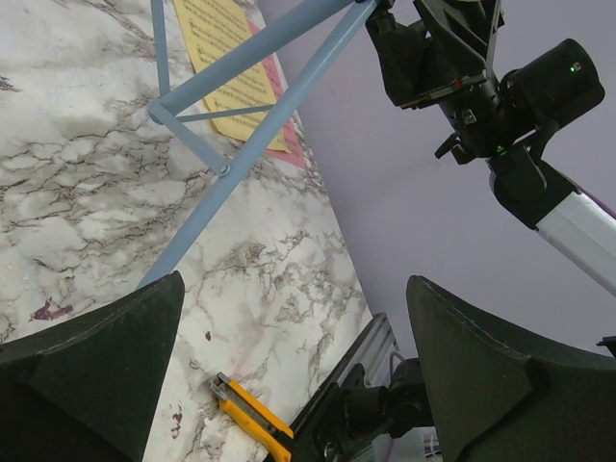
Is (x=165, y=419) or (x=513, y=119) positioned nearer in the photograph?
(x=165, y=419)

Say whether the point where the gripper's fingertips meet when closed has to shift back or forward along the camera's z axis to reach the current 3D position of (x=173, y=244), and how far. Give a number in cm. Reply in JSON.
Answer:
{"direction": "forward", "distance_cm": 9.7}

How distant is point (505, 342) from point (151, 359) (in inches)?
4.03

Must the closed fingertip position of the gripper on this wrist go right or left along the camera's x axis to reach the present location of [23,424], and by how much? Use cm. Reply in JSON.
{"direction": "left", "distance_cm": 4.5}

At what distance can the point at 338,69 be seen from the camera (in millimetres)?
770

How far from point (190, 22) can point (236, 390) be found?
1.602ft

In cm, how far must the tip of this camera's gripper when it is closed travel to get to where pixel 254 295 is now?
31.8

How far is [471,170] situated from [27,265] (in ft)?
2.256

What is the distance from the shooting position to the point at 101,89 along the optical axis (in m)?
0.351

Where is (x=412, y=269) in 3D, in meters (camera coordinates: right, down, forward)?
(0.210, 0.071, 0.783)

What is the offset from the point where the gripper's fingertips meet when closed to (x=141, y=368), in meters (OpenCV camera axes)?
(-0.044, 0.021, -0.037)

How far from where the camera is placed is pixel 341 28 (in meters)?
0.248

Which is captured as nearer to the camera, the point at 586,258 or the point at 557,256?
the point at 586,258

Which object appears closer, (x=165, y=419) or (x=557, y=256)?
(x=165, y=419)

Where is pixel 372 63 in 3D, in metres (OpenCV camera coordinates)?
(0.120, -0.342, 0.743)

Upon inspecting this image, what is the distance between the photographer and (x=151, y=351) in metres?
0.120

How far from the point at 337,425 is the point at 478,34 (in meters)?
0.473

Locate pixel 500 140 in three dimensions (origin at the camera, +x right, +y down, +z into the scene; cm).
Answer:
(18.0, -9.1, 35.7)

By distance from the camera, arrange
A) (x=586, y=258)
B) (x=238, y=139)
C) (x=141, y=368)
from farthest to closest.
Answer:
(x=238, y=139) > (x=586, y=258) > (x=141, y=368)

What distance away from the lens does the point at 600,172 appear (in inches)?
24.90

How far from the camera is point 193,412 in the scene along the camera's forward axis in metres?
0.327

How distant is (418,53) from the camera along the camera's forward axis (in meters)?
0.306

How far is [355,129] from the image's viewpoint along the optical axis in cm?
77.8

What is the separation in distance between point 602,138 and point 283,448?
685 mm

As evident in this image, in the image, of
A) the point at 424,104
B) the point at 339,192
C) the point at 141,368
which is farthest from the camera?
the point at 339,192

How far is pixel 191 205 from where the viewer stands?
16.05 inches

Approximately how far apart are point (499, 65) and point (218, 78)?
1.862 feet
